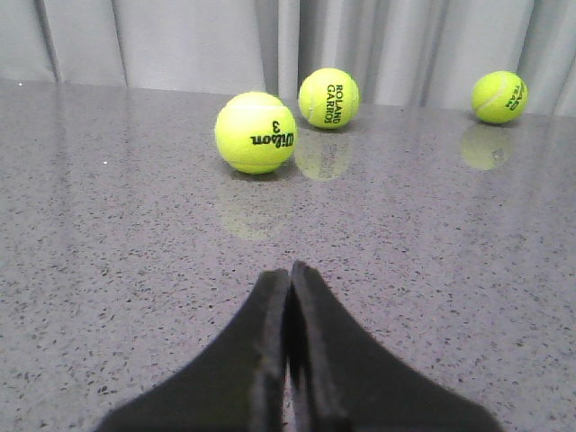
[request] Find the depth of the spot at 6,179. [millimeters]
[reply] 339
[request] Estimate the distance that separates the spot at 261,105 and the spot at 6,179. [millimeters]
[reply] 201
[request] what depth is the spot at 261,105 at
[millimeters]
[reply] 342
